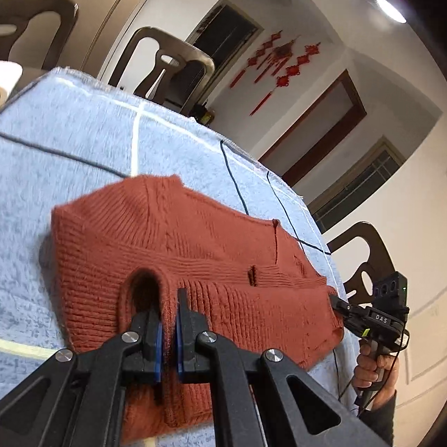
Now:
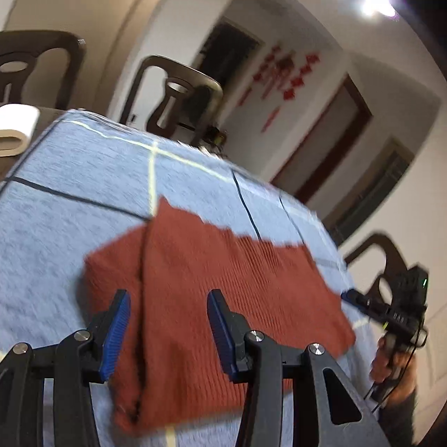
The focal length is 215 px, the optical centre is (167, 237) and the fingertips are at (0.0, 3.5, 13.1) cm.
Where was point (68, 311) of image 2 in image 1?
[29, 274]
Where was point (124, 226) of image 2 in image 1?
[99, 182]
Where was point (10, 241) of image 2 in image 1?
out of view
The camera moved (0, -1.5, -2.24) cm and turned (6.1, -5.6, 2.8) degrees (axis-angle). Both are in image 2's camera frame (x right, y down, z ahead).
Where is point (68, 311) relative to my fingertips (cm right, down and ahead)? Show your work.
Match in image 1: (29, 274)
Lens distortion: too large to triangulate
Depth ≈ 13.1 cm
Right of the camera ≈ -6.8 cm
Down from the camera ≈ 5.1 cm
From the fingertips = (right, down, depth) - fingertips = (-6.8, 5.1, 13.1) - (0.0, 3.5, 13.1) = (-6.8, 1.6, 0.0) cm
Between the fingers? no
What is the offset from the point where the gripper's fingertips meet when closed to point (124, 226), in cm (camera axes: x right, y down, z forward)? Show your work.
Match in image 1: (99, 182)
Lens distortion: too large to triangulate
Depth ≈ 20.4 cm
Right of the camera = (x - centre x) * depth / focal length = (124 - 167) * 20.4 / 215 = -4.1 cm
Down from the camera = (y - centre y) * depth / focal length = (226 - 237) * 20.4 / 215 = -1.0 cm
From the fingertips = (right, down, depth) - fingertips = (-4.1, -1.0, 20.4) - (0.0, 3.5, 13.1) = (-4.1, -4.5, 7.3) cm
Between the fingers? no
